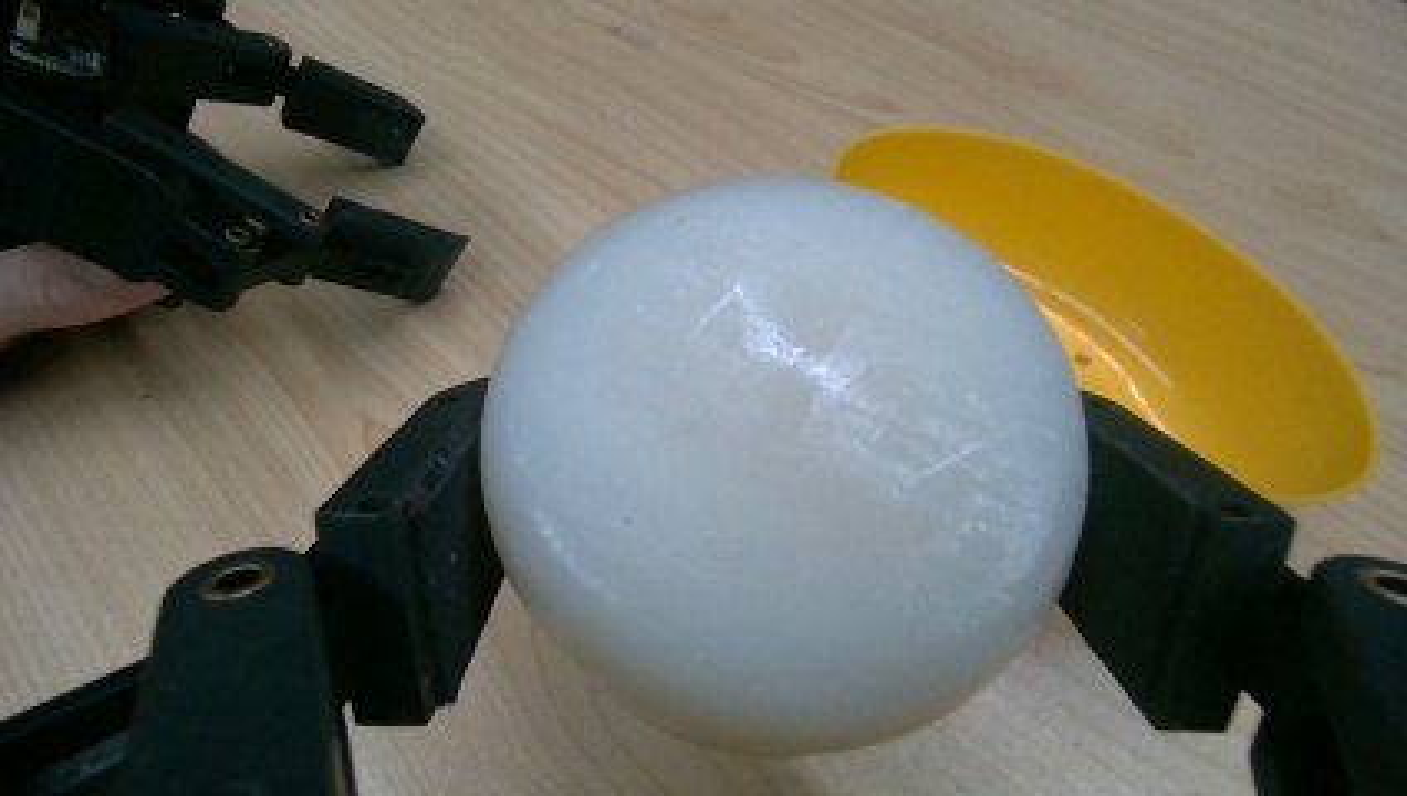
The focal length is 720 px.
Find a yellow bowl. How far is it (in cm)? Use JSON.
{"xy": [1163, 313], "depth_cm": 18.3}
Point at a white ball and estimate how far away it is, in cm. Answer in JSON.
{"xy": [784, 462], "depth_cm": 6.8}
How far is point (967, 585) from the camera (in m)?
0.066
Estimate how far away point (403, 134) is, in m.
0.247
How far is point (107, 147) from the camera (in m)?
0.147
